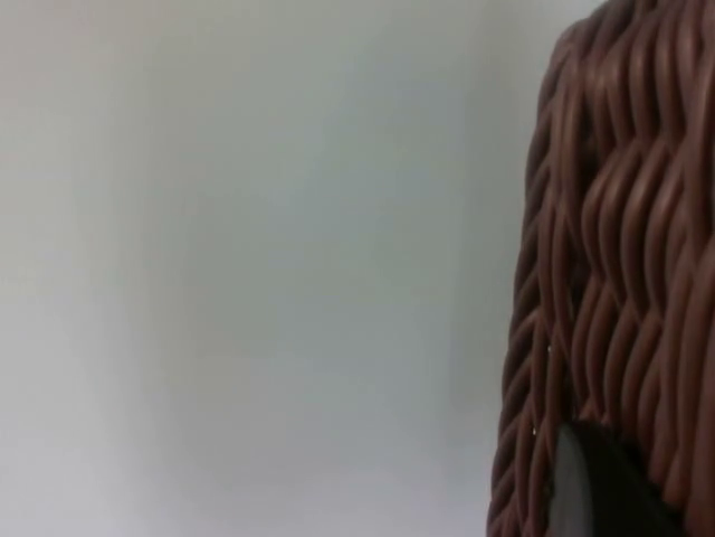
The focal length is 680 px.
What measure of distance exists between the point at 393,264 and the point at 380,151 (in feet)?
0.174

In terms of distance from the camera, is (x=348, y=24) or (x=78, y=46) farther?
(x=348, y=24)

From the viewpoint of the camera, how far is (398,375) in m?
0.330

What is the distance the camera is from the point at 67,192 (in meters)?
0.256

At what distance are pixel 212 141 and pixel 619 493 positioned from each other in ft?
0.700

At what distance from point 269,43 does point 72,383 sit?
158mm

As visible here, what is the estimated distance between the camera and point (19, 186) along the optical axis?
249 mm

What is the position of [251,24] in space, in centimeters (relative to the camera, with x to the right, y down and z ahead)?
(-4.5, -10.6, 28.5)

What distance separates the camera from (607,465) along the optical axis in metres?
0.124

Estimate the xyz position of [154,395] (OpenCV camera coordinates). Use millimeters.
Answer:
(-83, 46, 276)

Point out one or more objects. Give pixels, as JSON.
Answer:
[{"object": "basket", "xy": [626, 258]}]

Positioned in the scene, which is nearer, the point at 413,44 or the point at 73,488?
the point at 73,488

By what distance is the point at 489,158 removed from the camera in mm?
348

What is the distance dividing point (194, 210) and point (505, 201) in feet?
0.527

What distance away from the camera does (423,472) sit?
1.122 feet

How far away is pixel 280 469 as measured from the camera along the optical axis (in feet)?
0.999

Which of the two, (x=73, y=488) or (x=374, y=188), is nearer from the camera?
(x=73, y=488)

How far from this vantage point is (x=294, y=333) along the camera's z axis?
0.302m
